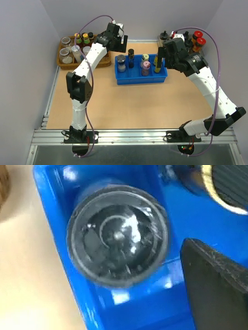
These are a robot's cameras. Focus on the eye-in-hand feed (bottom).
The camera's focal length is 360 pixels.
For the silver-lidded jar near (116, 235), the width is 6.0 cm.
